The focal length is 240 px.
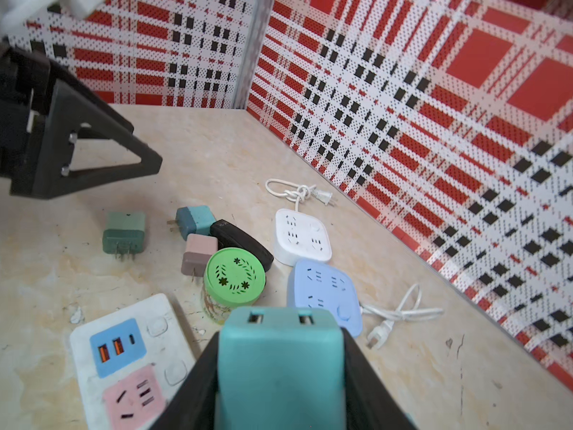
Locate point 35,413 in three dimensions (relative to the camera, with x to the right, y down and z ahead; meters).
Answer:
(-0.188, 0.139, 0.175)

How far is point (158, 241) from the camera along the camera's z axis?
31.4 centimetres

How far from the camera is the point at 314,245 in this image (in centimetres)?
38.8

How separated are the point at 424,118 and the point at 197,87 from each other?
59.9 cm

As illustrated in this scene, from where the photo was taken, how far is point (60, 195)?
0.499ft

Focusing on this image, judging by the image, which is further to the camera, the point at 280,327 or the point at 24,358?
the point at 24,358

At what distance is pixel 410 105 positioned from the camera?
53.3 cm

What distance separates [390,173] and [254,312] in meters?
0.592

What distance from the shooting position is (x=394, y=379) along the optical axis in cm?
31.6

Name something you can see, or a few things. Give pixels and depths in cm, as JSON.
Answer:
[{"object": "white power strip", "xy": [120, 353], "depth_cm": 19.6}]

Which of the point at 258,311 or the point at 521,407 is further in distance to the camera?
the point at 521,407

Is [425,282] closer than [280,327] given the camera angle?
No

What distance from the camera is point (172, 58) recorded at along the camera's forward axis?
586 millimetres

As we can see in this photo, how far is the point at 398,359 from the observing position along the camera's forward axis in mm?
340

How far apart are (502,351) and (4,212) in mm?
757

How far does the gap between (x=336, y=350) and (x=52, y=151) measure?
0.185 metres

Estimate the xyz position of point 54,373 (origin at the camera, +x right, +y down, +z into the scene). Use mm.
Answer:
(-193, 122, 193)

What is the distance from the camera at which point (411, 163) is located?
0.566m
